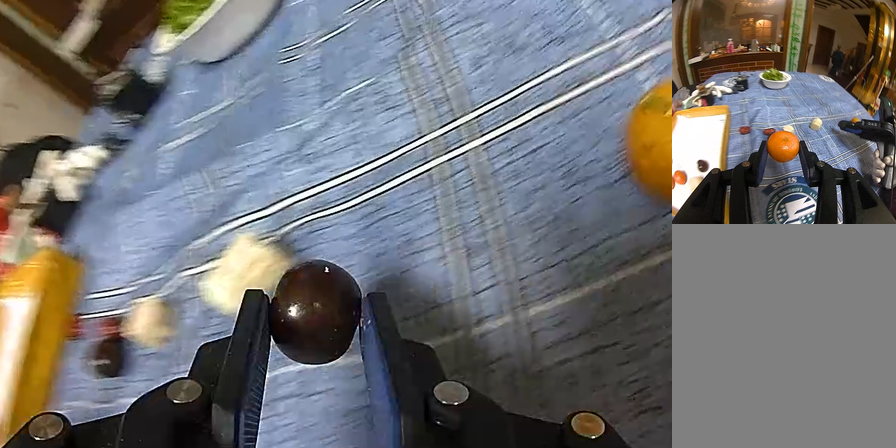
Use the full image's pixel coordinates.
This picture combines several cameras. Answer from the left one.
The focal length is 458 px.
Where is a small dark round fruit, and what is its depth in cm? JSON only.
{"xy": [316, 321], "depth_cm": 11.4}
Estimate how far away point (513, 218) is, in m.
0.14
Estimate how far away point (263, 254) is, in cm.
18.9
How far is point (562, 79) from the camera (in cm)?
15.2
